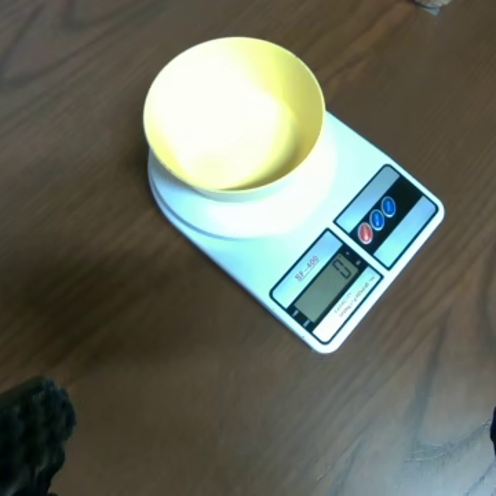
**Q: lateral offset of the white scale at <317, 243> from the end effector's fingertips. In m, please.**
0.02 m to the right, more or less.

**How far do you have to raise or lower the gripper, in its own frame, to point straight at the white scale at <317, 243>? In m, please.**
It's 0.07 m down.

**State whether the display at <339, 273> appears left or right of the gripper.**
Pretty sure it's right.

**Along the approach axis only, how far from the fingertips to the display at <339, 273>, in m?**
It's 0.21 m.

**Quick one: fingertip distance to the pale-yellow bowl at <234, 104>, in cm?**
That's about 28 cm.

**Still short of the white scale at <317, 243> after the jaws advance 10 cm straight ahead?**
Yes

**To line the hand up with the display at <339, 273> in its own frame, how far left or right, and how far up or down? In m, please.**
Move 0.04 m to the right and 0.09 m down.

